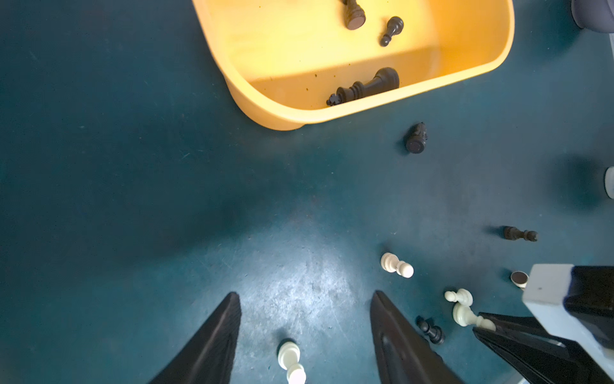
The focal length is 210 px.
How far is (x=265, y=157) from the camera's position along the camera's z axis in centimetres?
16.9

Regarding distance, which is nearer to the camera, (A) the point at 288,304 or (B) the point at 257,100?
(B) the point at 257,100

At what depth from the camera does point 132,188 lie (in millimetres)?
141

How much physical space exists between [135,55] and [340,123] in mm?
155

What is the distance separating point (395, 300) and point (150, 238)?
209 mm

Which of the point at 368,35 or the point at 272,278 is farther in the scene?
the point at 368,35

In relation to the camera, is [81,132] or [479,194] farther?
[479,194]

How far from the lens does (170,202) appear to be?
0.147 m

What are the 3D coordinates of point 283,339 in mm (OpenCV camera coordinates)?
(-16, 112, 168)

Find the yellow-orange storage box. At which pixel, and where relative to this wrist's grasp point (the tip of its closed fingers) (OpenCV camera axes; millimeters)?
(289,116), offset (-8, -84, 14)

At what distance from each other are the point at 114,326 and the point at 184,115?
0.442 feet

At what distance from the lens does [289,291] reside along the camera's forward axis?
17.1 cm

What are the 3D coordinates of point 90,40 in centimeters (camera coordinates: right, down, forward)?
(-13.6, -8.7, 13.6)

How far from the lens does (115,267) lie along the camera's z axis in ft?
0.446

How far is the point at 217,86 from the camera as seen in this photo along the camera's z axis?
16.0 cm

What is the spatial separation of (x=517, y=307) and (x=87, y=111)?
0.454 m

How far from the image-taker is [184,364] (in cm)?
6.0

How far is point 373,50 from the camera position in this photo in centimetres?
20.2
